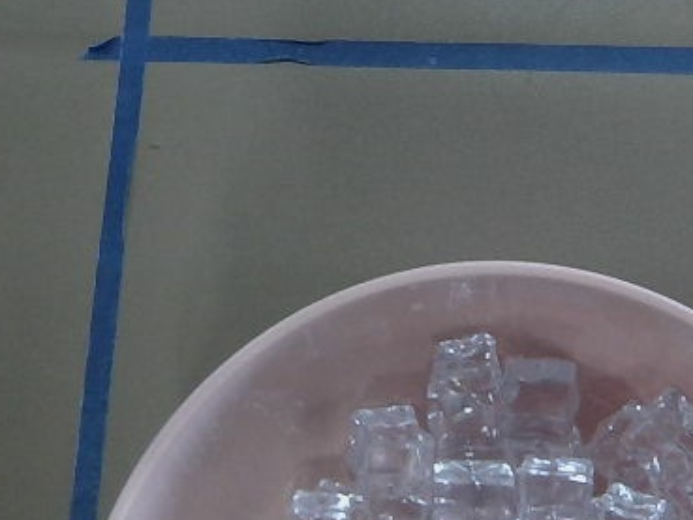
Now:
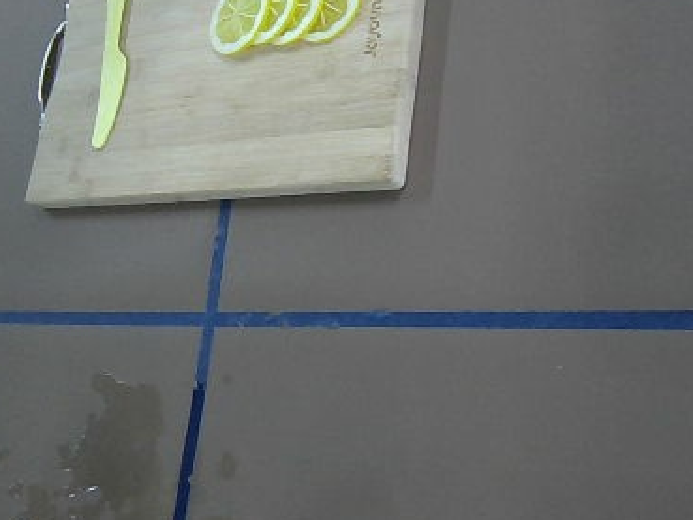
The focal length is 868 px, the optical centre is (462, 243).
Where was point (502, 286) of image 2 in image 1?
out of view
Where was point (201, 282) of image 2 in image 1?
out of view
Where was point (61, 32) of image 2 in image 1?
out of view
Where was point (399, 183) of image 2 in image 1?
out of view
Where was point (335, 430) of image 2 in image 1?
out of view
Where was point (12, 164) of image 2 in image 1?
out of view
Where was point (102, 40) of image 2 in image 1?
out of view
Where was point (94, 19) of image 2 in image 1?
out of view
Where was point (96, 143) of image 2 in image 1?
out of view
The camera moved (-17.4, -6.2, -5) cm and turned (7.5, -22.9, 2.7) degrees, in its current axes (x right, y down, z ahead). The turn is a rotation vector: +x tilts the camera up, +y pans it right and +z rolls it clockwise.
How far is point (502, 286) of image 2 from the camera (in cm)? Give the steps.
Match in image 1: out of view, so can't triangulate
Depth by eye ≈ 49.2 cm
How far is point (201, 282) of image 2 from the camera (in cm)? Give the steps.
Match in image 1: out of view, so can't triangulate
Depth by eye ≈ 59.0 cm
